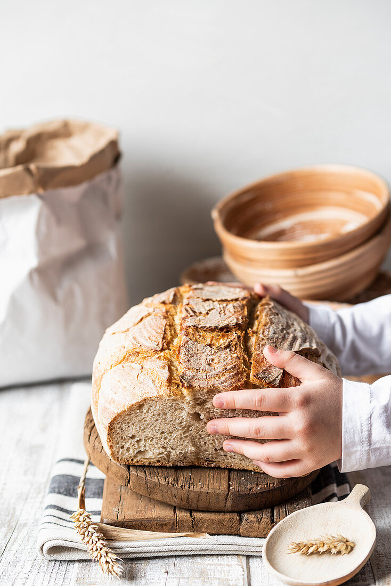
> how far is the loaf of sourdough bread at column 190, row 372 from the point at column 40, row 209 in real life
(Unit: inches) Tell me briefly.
Best guess: 14.5 in.
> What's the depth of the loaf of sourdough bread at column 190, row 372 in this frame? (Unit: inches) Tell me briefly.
Close to 28.2 in.
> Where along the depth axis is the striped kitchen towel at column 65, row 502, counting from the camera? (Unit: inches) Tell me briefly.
Roughly 31.0 in.
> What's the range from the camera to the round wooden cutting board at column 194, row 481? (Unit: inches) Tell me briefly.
Roughly 28.7 in from the viewpoint.
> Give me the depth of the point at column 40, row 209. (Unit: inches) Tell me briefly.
Estimated at 38.5 in.
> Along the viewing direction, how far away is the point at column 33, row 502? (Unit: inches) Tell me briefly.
32.2 in or so.
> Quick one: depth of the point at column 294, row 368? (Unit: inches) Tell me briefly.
Maybe 28.0 in.
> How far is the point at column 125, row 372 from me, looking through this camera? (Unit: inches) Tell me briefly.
28.9 in, roughly.
